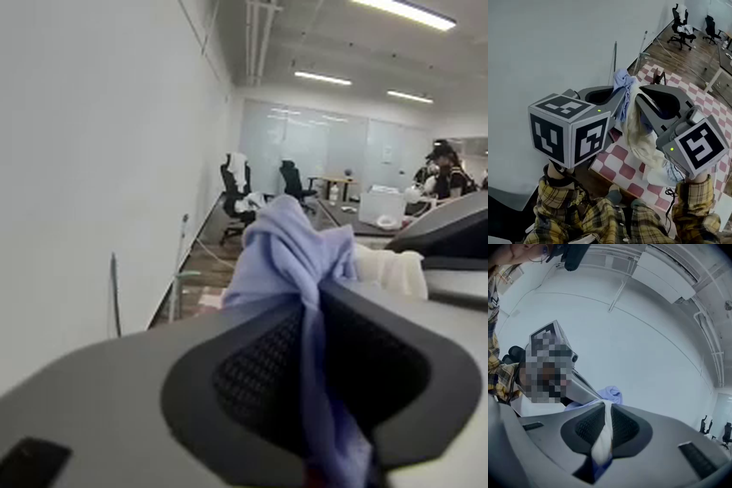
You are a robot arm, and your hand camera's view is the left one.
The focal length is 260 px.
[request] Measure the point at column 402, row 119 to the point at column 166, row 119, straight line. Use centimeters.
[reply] That's roughly 461.3 cm.
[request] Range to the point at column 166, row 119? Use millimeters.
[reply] Depth: 1551 mm.
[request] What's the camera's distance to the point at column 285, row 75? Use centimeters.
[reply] It's 407.1 cm away.
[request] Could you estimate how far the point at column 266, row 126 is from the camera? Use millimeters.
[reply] Maybe 4497 mm.
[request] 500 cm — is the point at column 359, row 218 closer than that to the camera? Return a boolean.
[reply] true
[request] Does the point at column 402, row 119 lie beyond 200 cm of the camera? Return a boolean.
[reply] true
